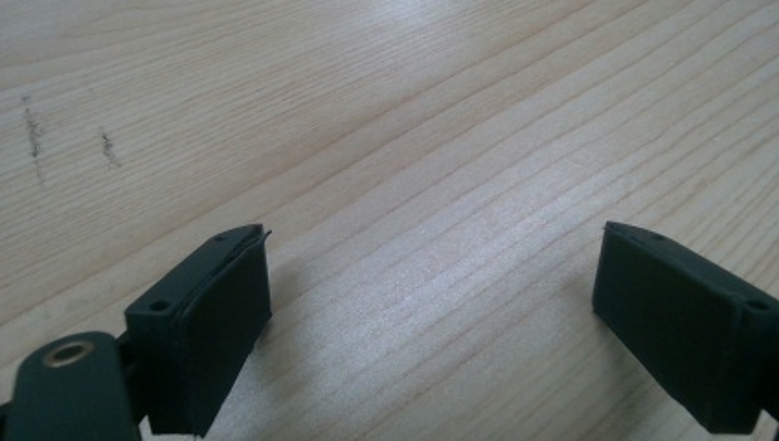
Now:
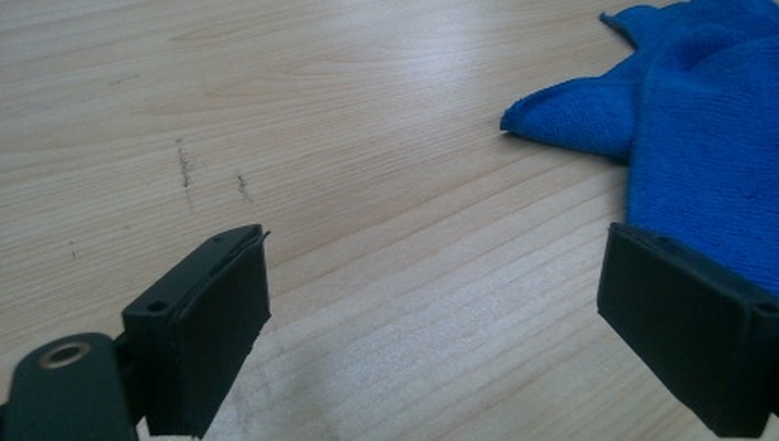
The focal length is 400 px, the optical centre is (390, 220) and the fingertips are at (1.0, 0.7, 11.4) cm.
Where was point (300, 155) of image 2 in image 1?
[181, 99]
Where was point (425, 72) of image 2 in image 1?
out of view
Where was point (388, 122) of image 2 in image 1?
[293, 44]
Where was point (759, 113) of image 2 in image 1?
out of view
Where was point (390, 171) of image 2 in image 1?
[294, 107]
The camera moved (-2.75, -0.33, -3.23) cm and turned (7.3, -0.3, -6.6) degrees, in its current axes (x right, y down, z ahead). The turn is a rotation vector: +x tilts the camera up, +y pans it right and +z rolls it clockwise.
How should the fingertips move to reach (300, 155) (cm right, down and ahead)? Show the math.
Same point in image 1: (181, 99)
Lens distortion: small
With the camera's turn undone = (181, 99) rotated by (-7.3, 0.3, 6.6) degrees = (202, 131)
Shift in x = 202 - 300 = -98 px
Pixels from centre = 202 - 390 = -188 px
Depth = (focal length * move right - pixels from centre * move ahead) / shift = (400 * (-2.75) - (-188) * (-3.23)) / (-98) = (-1100 - 607.24) / (-98) = -1707.24 / (-98) = 17.4 cm
Right of the camera = (x - centre x) * depth / focal length = (300 - 390) * 17.4 / 400 = -3.9 cm
Down from the camera = (y - centre y) * depth / focal length = (155 - 220) * 17.4 / 400 = -2.8 cm
From the fingertips = (right, down, depth) - fingertips = (-3.9, -2.8, 17.4) - (1.0, 0.7, 11.4) = (-4.9, -3.5, 6.0) cm
Would the fingertips close on that exact spot? no
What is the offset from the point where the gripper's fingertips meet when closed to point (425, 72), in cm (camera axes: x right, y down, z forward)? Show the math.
Same point in image 1: out of view, so can't triangulate
Depth by eye ~ 20.6 cm
Right of the camera = (x - centre x) * depth / focal length = (425 - 390) * 20.6 / 400 = 1.8 cm
Down from the camera = (y - centre y) * depth / focal length = (72 - 220) * 20.6 / 400 = -7.6 cm
From the fingertips = (right, down, depth) - fingertips = (1.8, -7.6, 20.6) - (1.0, 0.7, 11.4) = (0.8, -8.3, 9.2) cm
Would the fingertips close on that exact spot? no
